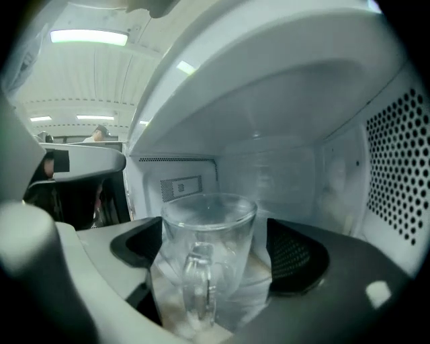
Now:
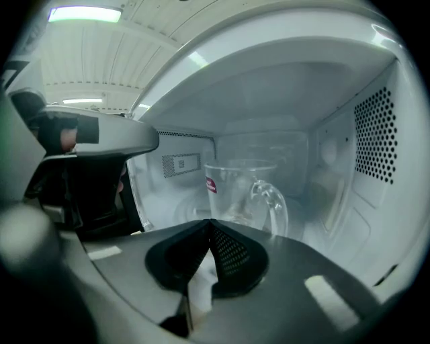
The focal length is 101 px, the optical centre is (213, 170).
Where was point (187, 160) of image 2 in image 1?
[187, 183]
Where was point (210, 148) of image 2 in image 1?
[211, 171]
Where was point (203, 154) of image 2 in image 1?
[204, 176]
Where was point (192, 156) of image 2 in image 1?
[192, 179]
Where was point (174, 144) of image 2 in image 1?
[172, 168]
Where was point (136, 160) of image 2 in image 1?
[134, 186]
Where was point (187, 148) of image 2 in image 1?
[187, 172]
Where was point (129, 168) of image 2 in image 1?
[127, 194]
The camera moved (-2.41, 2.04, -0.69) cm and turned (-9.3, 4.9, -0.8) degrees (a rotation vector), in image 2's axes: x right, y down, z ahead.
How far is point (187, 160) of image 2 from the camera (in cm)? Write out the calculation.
Same point in image 1: (187, 183)
Lens distortion: small
Corrected for the turn = (187, 183) rotated by (9.3, -4.9, 0.8) degrees = (178, 166)
Shift in x = 178 - 187 = -9 px, too small to triangulate
Estimated depth ≈ 28.8 cm
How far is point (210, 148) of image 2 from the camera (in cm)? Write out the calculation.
Same point in image 1: (211, 171)
Lens distortion: small
Corrected for the turn = (211, 171) rotated by (9.3, -4.9, 0.8) degrees = (202, 154)
Shift in x = 202 - 210 = -8 px, too small to triangulate
Estimated depth ≈ 33.7 cm
